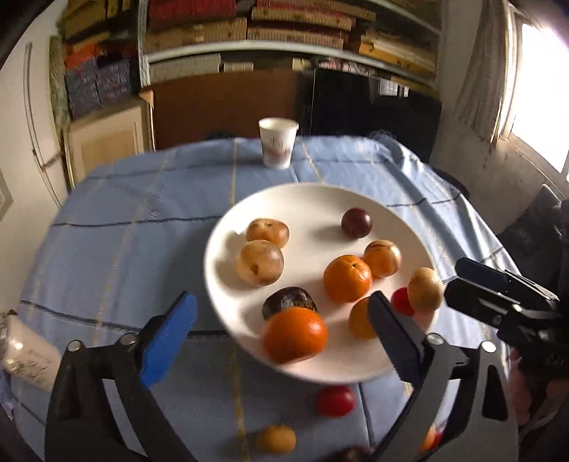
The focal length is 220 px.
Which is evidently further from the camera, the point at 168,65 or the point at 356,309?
the point at 168,65

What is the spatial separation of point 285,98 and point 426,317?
1192 mm

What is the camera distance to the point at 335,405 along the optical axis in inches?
4.84

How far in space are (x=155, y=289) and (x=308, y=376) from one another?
0.594 ft

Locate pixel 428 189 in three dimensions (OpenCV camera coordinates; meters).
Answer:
(0.329, -0.100, 0.404)

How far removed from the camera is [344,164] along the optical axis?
44.7 cm

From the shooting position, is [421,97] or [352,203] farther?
[421,97]

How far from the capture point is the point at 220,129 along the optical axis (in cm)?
106.5

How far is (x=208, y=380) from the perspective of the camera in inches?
5.96

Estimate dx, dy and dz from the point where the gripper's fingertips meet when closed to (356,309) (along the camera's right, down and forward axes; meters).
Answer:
(0.065, 0.030, 0.043)

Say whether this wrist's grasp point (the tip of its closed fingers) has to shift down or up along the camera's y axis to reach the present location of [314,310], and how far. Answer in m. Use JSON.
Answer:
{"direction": "down", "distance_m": 0.032}

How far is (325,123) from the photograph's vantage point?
3.551ft

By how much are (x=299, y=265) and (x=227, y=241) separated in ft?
0.275

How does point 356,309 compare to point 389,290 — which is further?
point 389,290

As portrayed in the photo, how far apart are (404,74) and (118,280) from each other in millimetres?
1693

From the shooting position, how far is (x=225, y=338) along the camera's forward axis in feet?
0.597

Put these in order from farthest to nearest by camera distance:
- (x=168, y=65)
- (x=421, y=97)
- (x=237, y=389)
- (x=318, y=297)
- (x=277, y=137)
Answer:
(x=421, y=97), (x=168, y=65), (x=277, y=137), (x=318, y=297), (x=237, y=389)

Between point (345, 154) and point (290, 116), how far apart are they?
2.561ft

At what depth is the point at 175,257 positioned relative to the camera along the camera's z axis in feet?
0.799

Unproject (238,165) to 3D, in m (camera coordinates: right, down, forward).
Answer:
(-0.084, -0.136, 0.411)

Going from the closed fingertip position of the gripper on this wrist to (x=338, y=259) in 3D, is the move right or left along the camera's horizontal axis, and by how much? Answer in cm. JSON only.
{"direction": "right", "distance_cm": 5.4}

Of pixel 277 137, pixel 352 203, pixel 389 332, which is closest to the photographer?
pixel 389 332

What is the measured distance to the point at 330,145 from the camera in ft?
1.627

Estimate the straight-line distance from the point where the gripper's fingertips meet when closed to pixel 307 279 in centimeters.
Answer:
10.4

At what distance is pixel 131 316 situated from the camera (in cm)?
18.1

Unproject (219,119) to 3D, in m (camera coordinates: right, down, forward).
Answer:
(-0.333, -0.618, 1.031)

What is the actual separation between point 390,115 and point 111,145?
1.631 metres
